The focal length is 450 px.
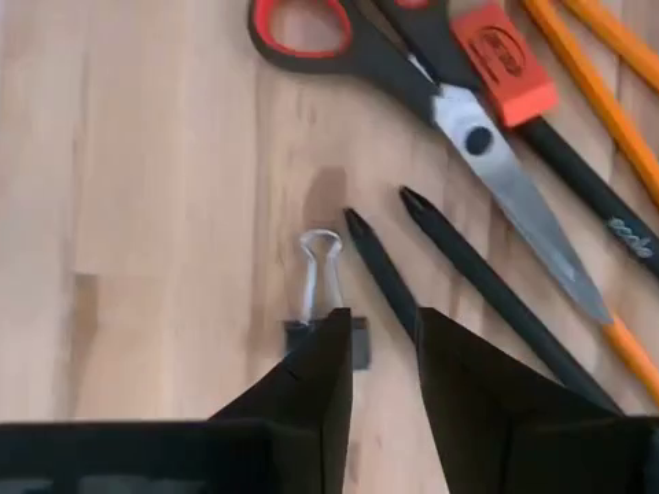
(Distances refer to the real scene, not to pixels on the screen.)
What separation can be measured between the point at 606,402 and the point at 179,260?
17.5 cm

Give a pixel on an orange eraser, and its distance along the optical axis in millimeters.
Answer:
[501,58], 157 millimeters

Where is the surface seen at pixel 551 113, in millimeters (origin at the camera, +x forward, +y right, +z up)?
(166, 85, 51)

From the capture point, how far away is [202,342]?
0.19m

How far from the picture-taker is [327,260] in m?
0.18

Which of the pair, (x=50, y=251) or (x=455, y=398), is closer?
(x=455, y=398)

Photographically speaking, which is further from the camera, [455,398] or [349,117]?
[349,117]

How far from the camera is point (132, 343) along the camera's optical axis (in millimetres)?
193

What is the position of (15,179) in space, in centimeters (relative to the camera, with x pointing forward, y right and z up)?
(20.3, -14.0, 3.0)

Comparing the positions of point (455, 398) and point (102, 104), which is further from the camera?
point (102, 104)

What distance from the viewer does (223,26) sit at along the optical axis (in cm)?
18.9

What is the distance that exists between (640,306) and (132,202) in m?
0.21

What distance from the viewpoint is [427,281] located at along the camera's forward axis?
6.79 inches

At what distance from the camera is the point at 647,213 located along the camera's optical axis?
16.0cm

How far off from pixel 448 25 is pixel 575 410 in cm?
14.4

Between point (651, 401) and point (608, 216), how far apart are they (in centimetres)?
7.0

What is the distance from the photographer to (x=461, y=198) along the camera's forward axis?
171mm

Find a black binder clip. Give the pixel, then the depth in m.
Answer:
[321, 297], 0.180 m

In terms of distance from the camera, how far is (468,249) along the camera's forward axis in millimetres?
166
